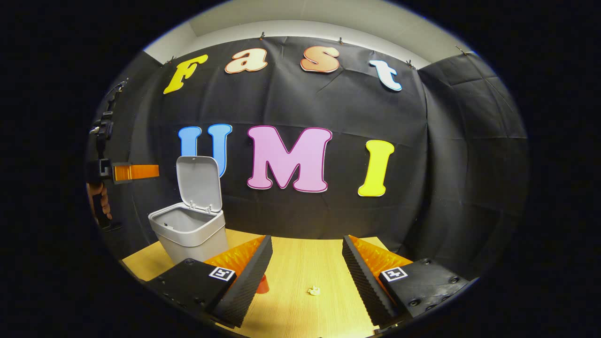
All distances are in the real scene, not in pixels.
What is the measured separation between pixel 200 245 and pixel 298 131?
566 millimetres

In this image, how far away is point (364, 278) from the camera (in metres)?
0.07

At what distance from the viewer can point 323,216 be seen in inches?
27.35

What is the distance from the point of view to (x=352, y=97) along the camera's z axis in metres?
0.57

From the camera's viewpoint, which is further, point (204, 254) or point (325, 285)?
point (325, 285)

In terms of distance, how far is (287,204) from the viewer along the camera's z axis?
2.204 ft

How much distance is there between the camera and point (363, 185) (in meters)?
0.65

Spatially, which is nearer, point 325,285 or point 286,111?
point 325,285

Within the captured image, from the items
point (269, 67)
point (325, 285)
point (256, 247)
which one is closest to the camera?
point (256, 247)

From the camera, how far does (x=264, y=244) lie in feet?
0.40

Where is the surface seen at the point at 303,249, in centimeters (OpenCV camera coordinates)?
(-0.1, 40.7, 62.6)

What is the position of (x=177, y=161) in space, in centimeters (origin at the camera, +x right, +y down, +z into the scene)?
(-43.2, -5.1, 37.6)

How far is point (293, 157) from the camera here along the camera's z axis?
60.8cm

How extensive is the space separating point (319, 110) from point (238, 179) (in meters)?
0.49

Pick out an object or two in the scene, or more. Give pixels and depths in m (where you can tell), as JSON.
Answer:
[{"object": "wooden table", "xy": [300, 257], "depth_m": 0.558}, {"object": "red pop can", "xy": [263, 284]}, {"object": "grey desktop bin", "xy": [190, 232], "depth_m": 0.249}, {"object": "small crumpled paper", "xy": [313, 291]}]

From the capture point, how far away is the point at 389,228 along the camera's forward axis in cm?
72.7

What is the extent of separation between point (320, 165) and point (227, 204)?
0.51 meters

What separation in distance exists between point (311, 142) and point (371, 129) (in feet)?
0.95
